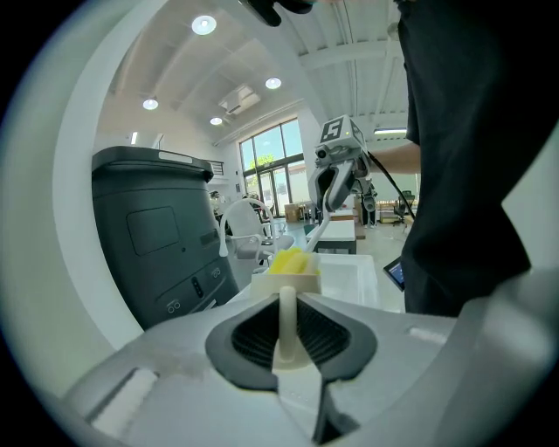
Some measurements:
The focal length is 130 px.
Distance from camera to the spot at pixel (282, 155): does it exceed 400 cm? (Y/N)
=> Y
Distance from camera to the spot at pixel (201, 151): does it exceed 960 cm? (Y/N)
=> N
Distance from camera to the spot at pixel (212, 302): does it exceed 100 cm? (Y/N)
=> N
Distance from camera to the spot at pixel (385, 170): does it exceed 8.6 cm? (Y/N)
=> Y
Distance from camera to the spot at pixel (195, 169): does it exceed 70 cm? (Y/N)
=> N
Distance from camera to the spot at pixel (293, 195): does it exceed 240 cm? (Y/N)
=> Y
